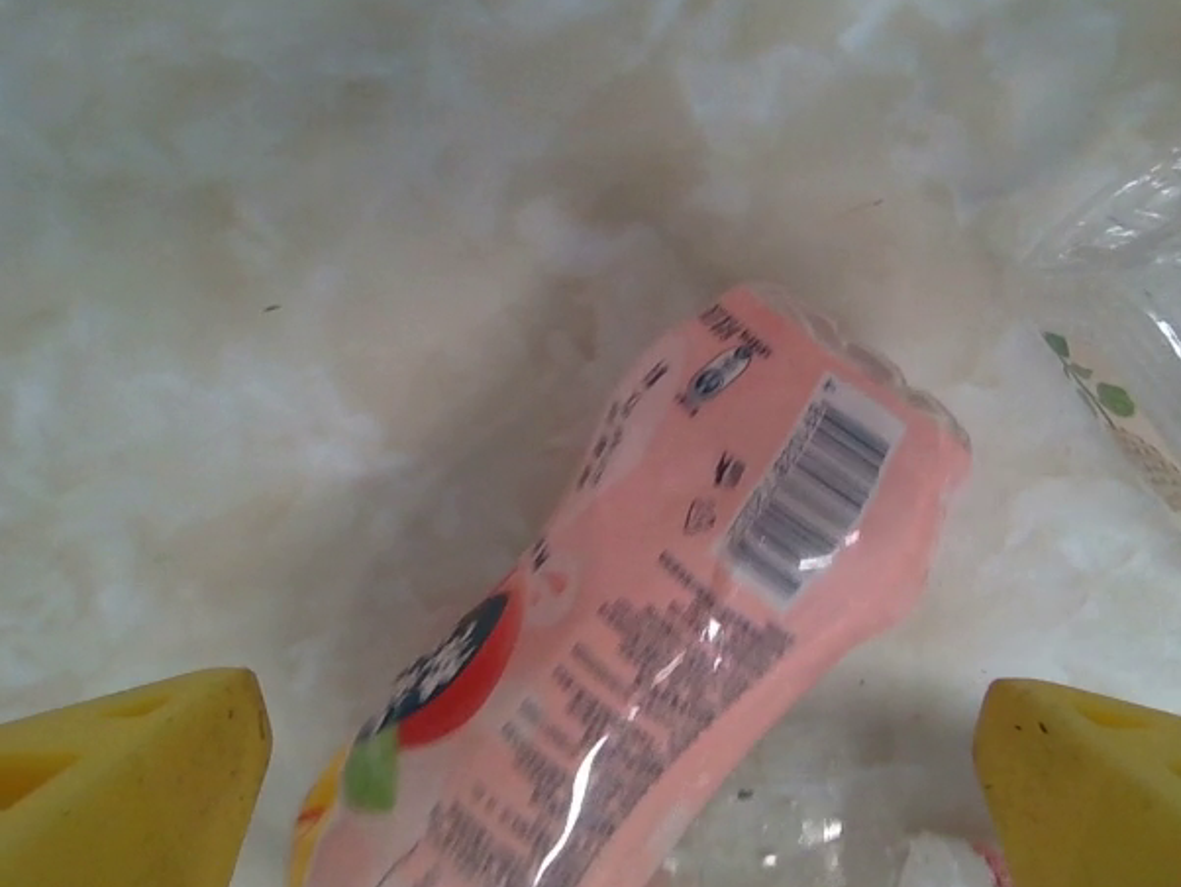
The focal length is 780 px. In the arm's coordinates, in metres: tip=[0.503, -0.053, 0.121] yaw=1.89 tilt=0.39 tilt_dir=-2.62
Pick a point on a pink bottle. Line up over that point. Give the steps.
Pink bottle: at (726, 605)
Where the gripper would land: (640, 609)
Gap right in the image ≈ 0.015 m
Gap up in the image ≈ 0.002 m
Image right, in the arm's axes = (cos(yaw), sin(yaw)) = (cos(1.89), sin(1.89)) = (-0.314, 0.949)
Image up, in the arm's axes = (-sin(yaw), cos(yaw)) = (-0.949, -0.314)
Move = gap right × image right + gap up × image up = 0.015 × (-0.314, 0.949) + 0.002 × (-0.949, -0.314) = (-0.007, 0.014) m
New position = tip + move = (0.503, -0.053) + (-0.007, 0.014) = (0.496, -0.039) m
Length of the move = √((-0.007)² + 0.014²) = 0.016 m
Lined up before the move (within 0.02 m)? 0.016 < 0.02, so yes
